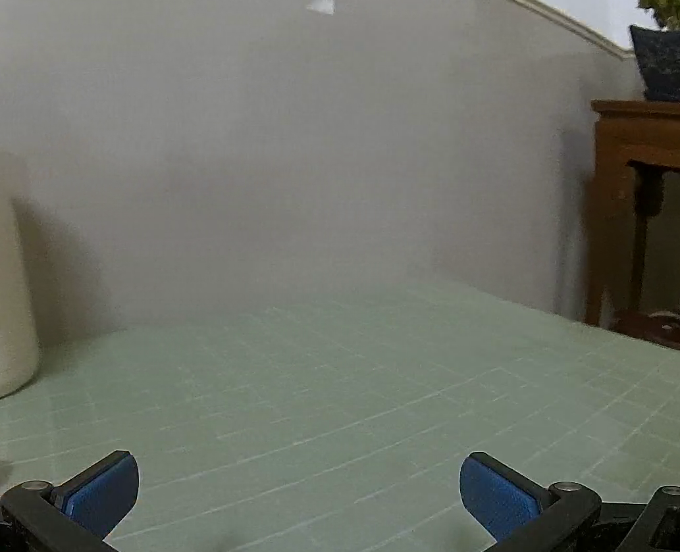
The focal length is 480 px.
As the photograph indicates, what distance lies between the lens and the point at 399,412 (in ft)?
1.089

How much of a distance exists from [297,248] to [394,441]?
0.387 m

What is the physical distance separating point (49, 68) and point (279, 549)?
0.525 metres

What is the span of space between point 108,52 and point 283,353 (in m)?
0.392

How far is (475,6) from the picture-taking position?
0.770 m

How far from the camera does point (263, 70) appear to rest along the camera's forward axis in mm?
584

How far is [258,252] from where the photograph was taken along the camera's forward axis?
2.015 ft

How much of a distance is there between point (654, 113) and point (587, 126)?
0.879 feet

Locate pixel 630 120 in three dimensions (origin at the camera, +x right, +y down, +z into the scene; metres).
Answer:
(0.550, -0.308, 0.786)

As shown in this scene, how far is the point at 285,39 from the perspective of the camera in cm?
59.3

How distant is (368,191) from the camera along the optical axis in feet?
2.275

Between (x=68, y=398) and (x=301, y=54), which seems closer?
(x=68, y=398)

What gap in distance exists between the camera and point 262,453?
0.279 meters

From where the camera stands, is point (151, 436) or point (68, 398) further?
point (68, 398)

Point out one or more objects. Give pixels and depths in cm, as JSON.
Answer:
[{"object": "potted plant", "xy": [679, 64], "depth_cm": 70.7}]

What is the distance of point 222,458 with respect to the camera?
0.273m

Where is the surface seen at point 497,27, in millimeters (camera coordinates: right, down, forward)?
(298, -468, 805)

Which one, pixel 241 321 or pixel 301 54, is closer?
pixel 241 321
